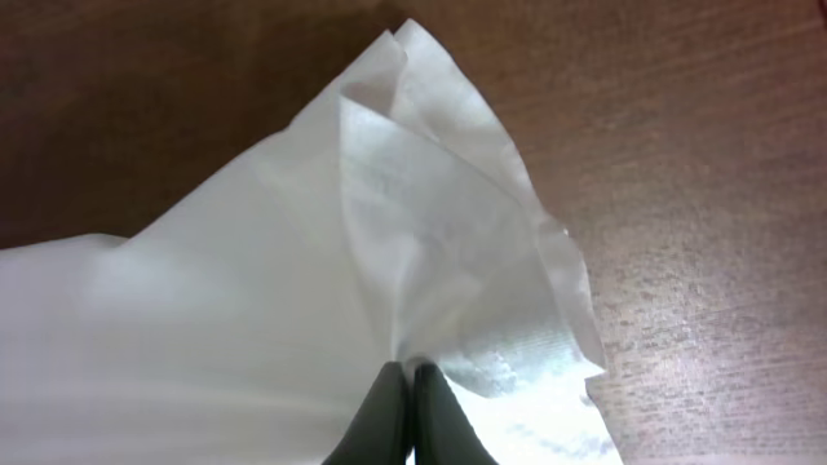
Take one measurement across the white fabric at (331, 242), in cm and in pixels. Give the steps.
Real size ≈ 23.0 cm
Edge pixels: (45, 244), (571, 242)
Size in the image = √((571 - 45)² + (244 - 242)²) = 526 px
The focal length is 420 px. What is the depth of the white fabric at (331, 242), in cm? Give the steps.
Distance = focal length × real size / size in the image = 420 × 23.0 / 526 = 18.4 cm
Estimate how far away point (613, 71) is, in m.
0.147
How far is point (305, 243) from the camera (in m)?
0.178
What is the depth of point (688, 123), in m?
0.151
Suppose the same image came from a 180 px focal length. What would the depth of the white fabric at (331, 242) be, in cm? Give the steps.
Distance = focal length × real size / size in the image = 180 × 23.0 / 526 = 7.9 cm
